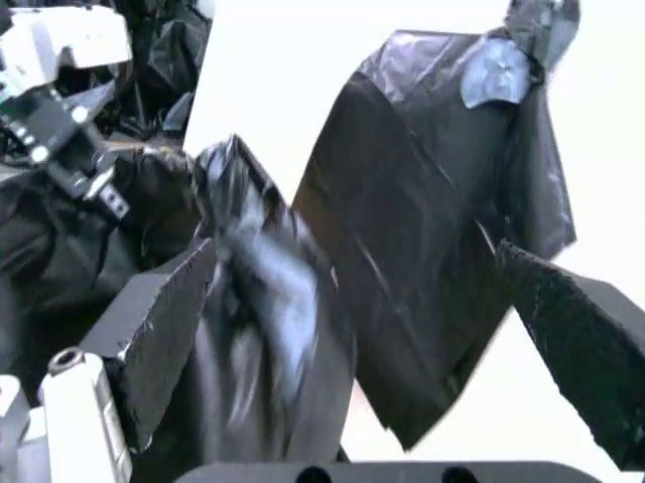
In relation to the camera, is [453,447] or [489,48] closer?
[489,48]

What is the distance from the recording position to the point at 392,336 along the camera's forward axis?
41.4 cm

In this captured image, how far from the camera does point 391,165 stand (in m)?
0.421

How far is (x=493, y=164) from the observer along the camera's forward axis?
0.343 metres

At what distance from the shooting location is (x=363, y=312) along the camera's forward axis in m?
0.445

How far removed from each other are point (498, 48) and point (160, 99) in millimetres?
887

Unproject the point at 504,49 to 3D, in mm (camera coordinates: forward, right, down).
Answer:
(346, 198, -157)

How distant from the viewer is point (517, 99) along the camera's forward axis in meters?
0.342

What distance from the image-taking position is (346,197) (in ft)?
1.533

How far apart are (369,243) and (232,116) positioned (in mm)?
450

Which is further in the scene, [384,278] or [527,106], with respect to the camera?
[384,278]

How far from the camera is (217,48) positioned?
76.0cm

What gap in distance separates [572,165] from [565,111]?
0.148 ft

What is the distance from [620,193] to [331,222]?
32.8cm

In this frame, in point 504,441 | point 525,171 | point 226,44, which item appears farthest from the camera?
point 226,44

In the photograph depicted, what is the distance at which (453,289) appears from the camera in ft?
1.187

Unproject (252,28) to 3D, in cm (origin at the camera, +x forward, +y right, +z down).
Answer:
(67.3, -13.9, -33.7)
